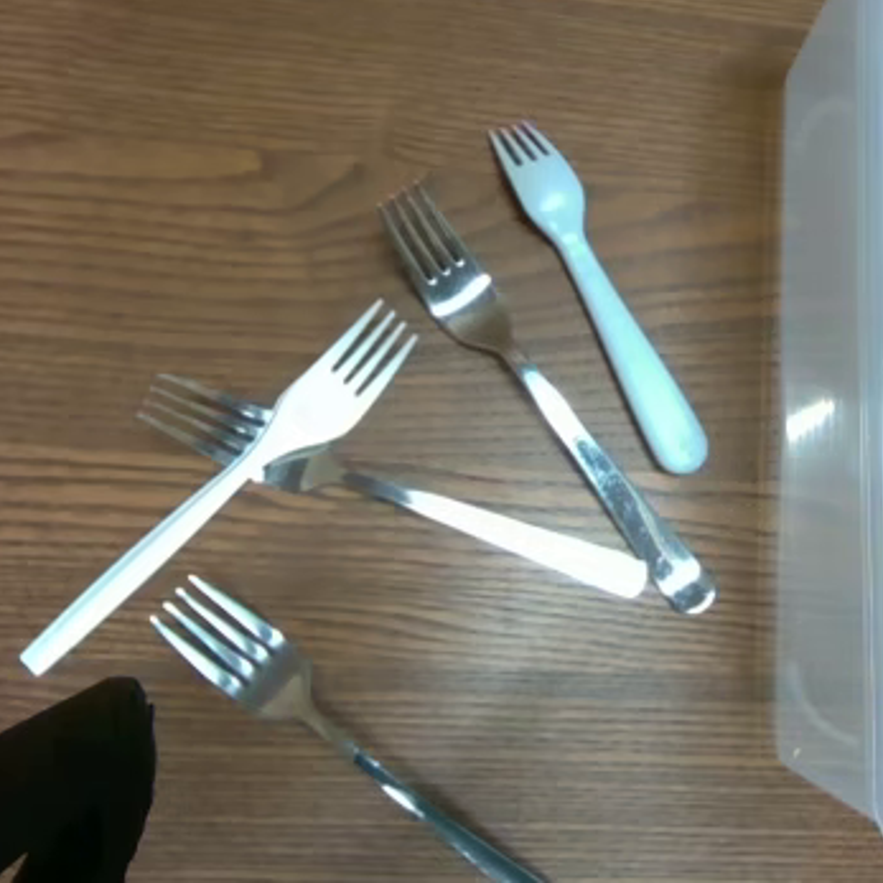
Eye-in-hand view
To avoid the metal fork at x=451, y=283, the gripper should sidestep right.
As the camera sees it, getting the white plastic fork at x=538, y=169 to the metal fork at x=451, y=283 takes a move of 0.033 m to the left, 0.048 m down and 0.013 m back.
